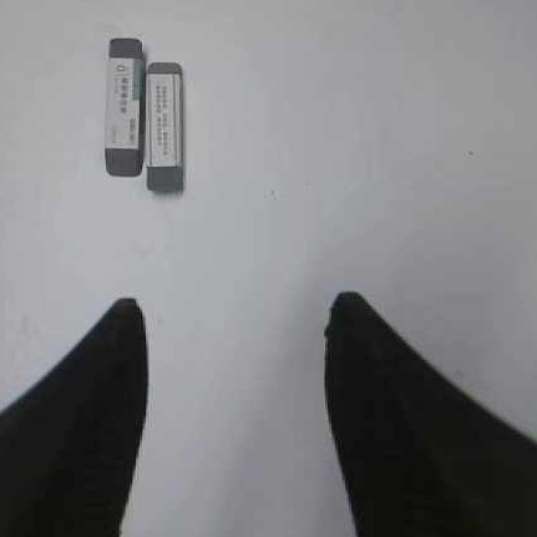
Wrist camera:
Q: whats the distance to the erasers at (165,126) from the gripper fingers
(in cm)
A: About 16.3 cm
